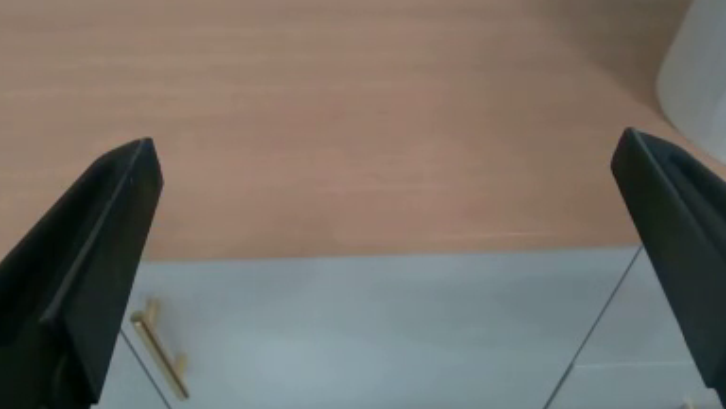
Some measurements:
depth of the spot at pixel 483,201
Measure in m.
The depth is 0.415 m.
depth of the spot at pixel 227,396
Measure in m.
The depth is 0.654 m.
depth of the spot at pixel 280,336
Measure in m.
The depth is 0.517 m.
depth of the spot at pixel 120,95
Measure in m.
The depth is 0.474 m.
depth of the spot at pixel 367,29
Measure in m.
The depth is 0.534 m.
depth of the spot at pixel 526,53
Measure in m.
The depth is 0.516 m.
